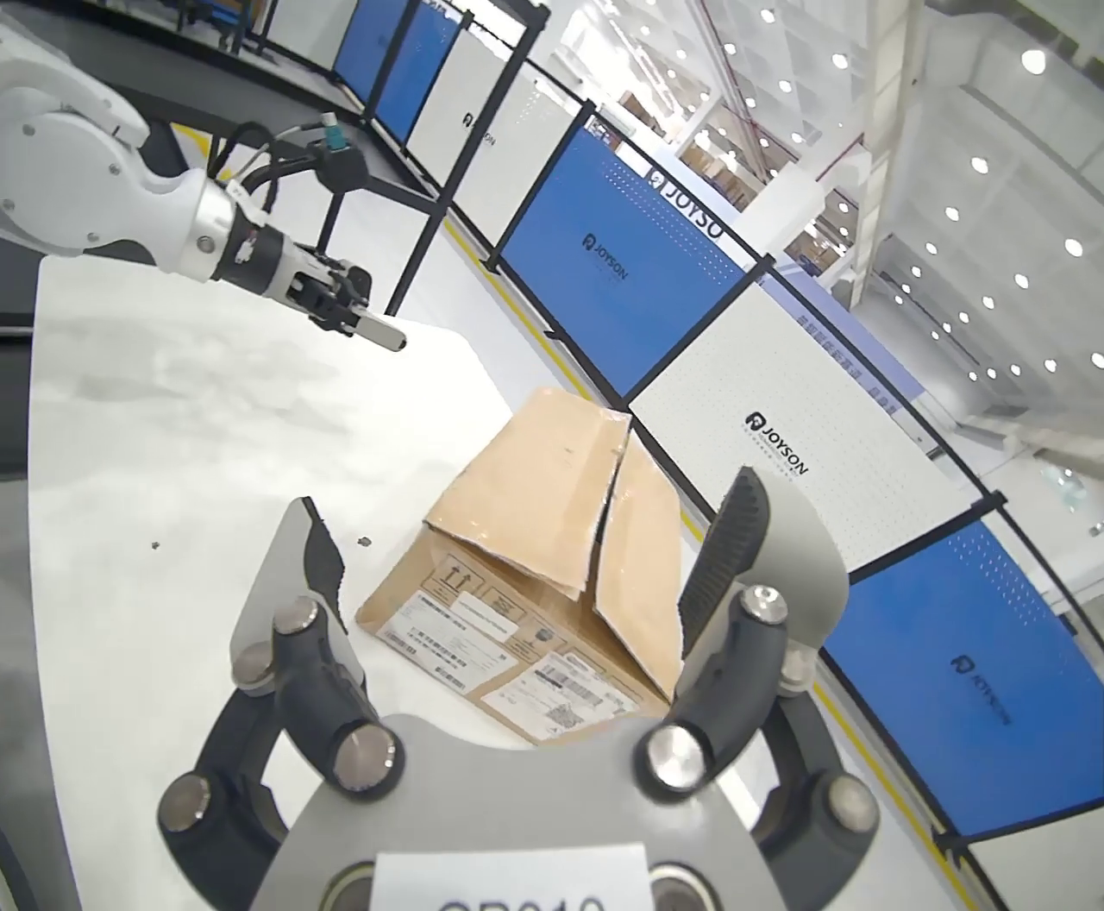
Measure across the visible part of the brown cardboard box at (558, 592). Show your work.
True size: about 31.7 cm
Endpoints: (480, 707), (651, 459)
Size in pixels = sqrt((651 - 480)^2 + (707 - 459)^2) = 301 px
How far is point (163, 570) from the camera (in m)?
0.310
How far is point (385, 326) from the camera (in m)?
0.371
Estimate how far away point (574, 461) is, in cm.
40.5
